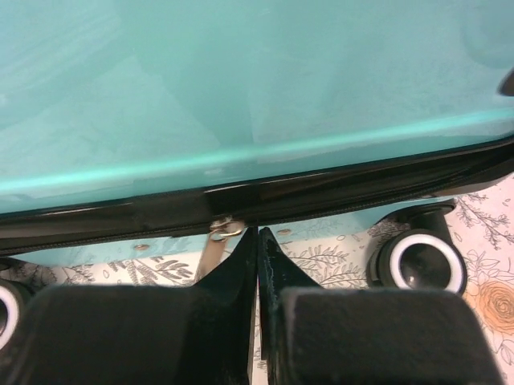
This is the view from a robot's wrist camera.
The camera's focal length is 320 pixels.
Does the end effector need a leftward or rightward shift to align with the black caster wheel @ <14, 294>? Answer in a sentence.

With respect to the fingers, the black caster wheel @ <14, 294> is located on the left.

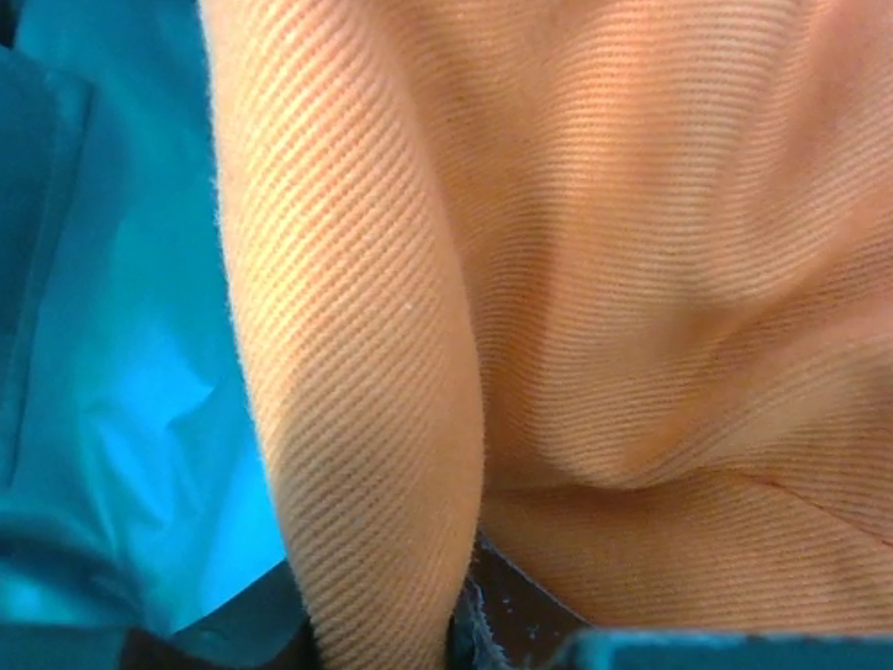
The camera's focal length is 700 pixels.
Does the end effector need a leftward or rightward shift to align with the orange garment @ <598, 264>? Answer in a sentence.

With respect to the fingers, the orange garment is located on the right.

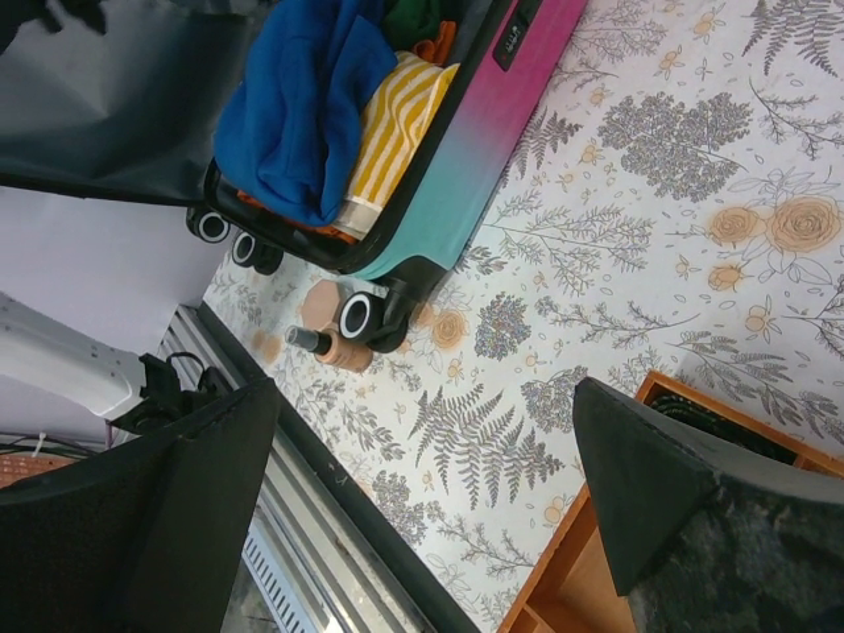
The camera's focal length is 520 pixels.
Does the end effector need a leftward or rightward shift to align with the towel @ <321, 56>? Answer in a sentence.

With respect to the fingers, the towel @ <321, 56> is located on the left.

